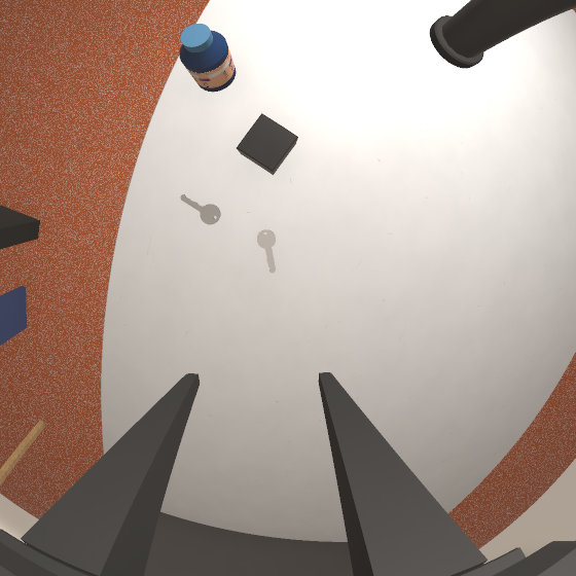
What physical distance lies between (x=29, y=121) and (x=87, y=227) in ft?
2.29

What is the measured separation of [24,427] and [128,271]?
2.36 metres

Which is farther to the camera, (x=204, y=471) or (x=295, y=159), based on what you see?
(x=204, y=471)

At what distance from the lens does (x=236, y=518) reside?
0.56m

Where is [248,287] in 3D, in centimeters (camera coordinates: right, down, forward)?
(-5.3, -0.1, 38.6)

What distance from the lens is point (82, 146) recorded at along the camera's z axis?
3.065ft

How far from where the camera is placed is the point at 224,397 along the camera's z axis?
17.31 inches

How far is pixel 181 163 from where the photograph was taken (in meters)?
0.33

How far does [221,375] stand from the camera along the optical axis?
1.400ft

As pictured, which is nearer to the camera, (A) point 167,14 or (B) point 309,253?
(B) point 309,253

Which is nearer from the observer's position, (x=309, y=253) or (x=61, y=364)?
(x=309, y=253)

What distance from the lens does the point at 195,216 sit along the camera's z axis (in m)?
0.35

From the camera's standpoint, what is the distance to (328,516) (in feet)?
1.88

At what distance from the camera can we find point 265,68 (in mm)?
300

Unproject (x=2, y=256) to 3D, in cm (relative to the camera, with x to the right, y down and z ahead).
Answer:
(-154.9, -17.0, 104.4)

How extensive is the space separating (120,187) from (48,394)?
137.3cm

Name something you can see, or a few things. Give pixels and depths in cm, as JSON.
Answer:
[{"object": "key", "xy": [267, 245], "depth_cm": 36.7}, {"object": "bottle", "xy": [207, 58], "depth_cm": 22.4}, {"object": "cube", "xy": [267, 144], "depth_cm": 28.8}]

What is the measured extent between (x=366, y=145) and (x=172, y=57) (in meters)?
1.06
